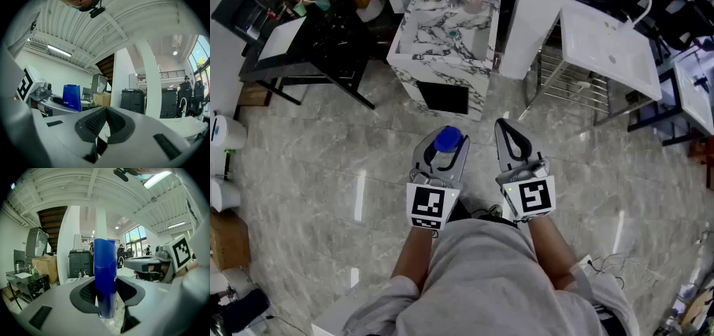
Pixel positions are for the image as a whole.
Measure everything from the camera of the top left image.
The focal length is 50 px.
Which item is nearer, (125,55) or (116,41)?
(116,41)

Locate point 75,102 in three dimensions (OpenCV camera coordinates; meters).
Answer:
(-0.088, 0.057, 0.123)

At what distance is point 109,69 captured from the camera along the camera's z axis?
2.686 meters

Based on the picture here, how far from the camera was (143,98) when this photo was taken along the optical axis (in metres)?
0.918

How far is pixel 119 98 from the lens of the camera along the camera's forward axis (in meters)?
1.447

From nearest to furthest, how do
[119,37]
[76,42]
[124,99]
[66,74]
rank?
1. [124,99]
2. [119,37]
3. [76,42]
4. [66,74]

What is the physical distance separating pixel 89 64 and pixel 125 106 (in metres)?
2.606

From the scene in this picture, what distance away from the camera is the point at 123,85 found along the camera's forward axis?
1.701m

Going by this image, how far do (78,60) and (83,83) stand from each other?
1652mm

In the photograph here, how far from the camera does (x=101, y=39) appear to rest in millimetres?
1421

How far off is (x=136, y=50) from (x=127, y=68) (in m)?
2.969

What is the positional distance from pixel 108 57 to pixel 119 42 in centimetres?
91.9

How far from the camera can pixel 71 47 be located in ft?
4.923

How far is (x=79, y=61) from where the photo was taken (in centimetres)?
281.3

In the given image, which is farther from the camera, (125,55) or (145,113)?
(125,55)

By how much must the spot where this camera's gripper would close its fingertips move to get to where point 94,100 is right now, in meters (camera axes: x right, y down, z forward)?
(-0.354, 0.487, 1.308)

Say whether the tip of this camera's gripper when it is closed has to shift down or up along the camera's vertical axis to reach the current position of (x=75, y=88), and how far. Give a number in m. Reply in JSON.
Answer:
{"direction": "up", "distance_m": 0.038}

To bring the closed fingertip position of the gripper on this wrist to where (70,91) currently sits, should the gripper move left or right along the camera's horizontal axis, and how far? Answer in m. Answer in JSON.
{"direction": "left", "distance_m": 0.097}

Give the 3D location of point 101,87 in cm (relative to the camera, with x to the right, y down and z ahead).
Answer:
(-22.3, 21.0, 211.9)

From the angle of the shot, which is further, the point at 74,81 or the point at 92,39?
the point at 74,81

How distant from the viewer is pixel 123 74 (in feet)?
5.962

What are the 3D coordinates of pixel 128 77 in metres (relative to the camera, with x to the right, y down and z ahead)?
(0.986, -0.257, 2.134)

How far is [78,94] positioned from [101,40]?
2027mm

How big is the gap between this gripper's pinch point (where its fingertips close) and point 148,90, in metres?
0.792

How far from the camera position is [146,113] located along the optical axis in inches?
20.65

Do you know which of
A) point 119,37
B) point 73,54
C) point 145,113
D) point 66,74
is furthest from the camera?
point 66,74

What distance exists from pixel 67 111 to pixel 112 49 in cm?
190.0
